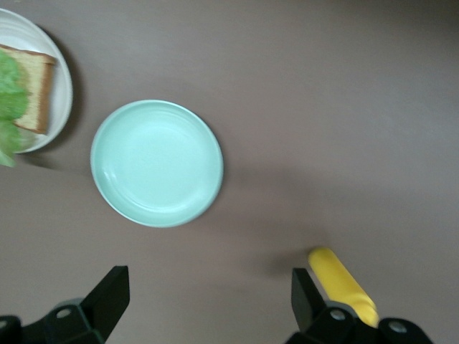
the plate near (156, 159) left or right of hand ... Left
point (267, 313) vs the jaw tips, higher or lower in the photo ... Lower
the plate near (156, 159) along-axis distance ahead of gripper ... 29 cm
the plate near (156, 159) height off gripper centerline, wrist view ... Up by 5 cm
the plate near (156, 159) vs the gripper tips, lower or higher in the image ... Higher
